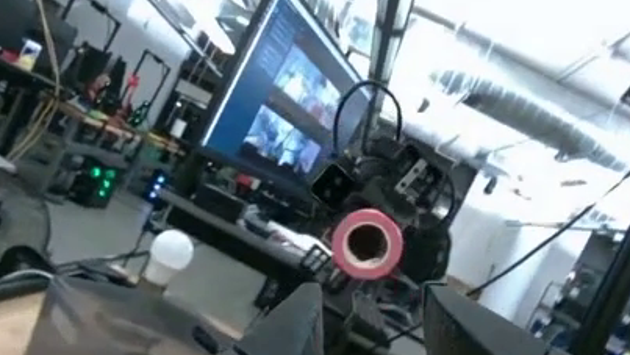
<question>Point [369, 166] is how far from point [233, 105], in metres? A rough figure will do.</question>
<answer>0.58 metres</answer>
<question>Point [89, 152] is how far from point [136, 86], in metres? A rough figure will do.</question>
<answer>0.87 metres</answer>
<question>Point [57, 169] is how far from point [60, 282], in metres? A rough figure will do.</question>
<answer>4.14 metres</answer>
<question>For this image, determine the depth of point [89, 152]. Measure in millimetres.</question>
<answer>4509 millimetres</answer>
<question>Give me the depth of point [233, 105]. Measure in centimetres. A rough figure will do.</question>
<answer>112 centimetres</answer>
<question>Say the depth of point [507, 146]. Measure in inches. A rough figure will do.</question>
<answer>202 inches</answer>
